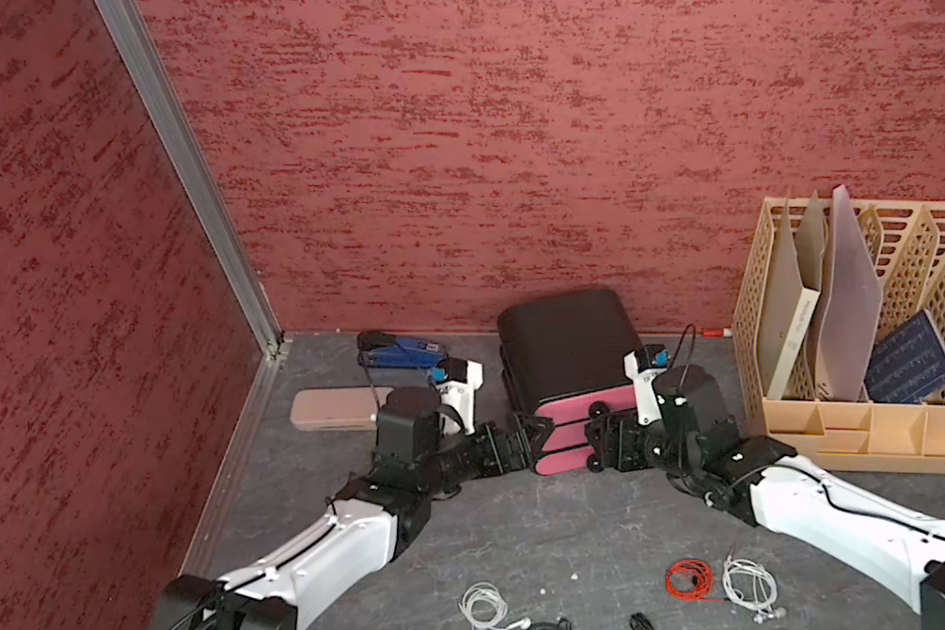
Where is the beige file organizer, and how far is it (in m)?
(849, 323), 1.040 m
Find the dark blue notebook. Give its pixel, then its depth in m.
(909, 362), 1.039 m
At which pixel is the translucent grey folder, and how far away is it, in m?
(847, 323), 1.045 m
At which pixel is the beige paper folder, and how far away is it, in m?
(801, 237), 1.053 m
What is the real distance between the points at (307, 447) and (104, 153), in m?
0.48
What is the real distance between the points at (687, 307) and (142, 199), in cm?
84.6
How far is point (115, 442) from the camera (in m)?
0.85
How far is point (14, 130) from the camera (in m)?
0.69
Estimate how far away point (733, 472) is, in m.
0.64
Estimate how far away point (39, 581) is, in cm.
72.6
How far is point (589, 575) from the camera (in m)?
0.94
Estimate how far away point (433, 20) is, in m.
0.84
